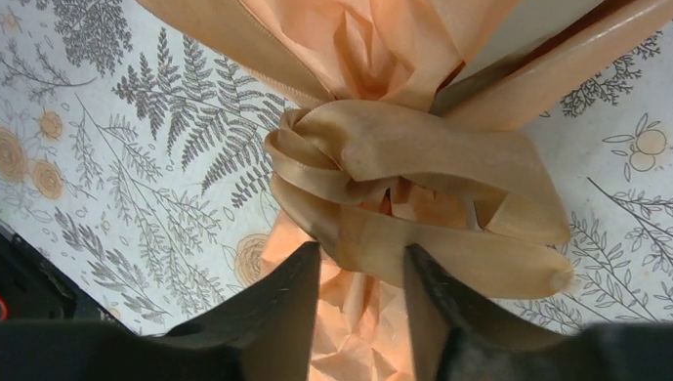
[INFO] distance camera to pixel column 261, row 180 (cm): 22.8
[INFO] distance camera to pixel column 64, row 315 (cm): 31.5
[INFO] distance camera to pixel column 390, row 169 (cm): 12.1
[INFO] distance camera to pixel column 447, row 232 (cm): 14.3
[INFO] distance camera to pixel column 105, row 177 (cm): 27.5
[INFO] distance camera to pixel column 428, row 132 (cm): 12.8
